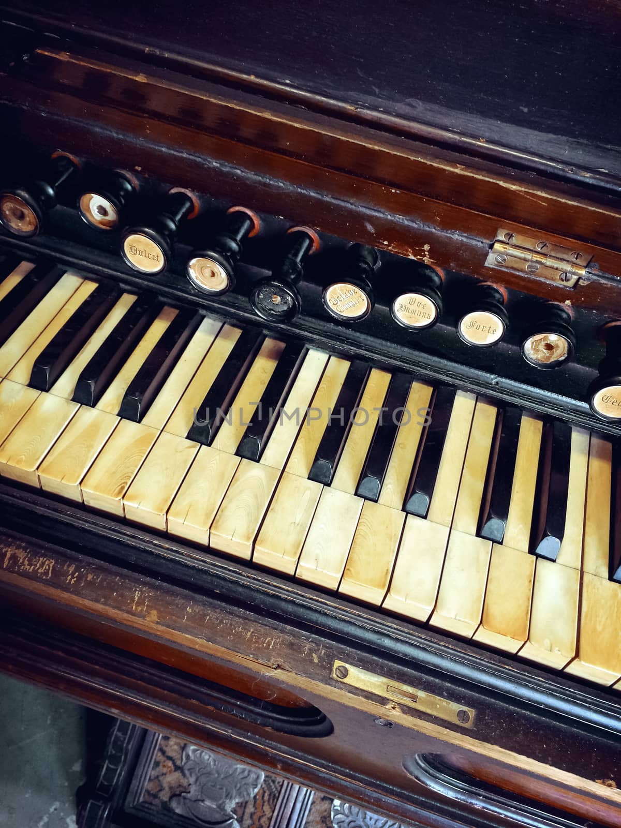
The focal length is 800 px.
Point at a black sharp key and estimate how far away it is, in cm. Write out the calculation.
Position in the image: (550, 489)
Opposite edges: (544, 557), (557, 420)
Span in pixels = √((557 - 544)² + (557 - 420)²) = 138 px
True span ≈ 8.0 cm
Depth = focal length · true span / span in pixels = 800 · 8.0 / 138 = 46.4 cm
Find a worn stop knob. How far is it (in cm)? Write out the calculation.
Position in the image: (285, 278)
Opposite edges: (267, 319), (307, 227)
Span in pixels = √((307 - 267)² + (319 - 227)²) = 100 px
True span ≈ 5.4 cm
Depth = focal length · true span / span in pixels = 800 · 5.4 / 100 = 43.2 cm
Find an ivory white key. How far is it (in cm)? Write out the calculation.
Position in the image: (561, 576)
Opposite edges: (547, 666), (586, 432)
Span in pixels = √((586 - 547)² + (666 - 432)²) = 237 px
True span ≈ 12.8 cm
Depth = focal length · true span / span in pixels = 800 · 12.8 / 237 = 43.2 cm
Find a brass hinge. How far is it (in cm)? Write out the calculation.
Position in the image: (537, 259)
Opposite edges: (492, 247), (586, 270)
Span in pixels = √((586 - 492)² + (270 - 247)²) = 97 px
True span ≈ 5.0 cm
Depth = focal length · true span / span in pixels = 800 · 5.0 / 97 = 41.2 cm
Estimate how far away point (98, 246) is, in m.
0.52
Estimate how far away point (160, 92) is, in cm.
42.6
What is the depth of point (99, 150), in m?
0.45
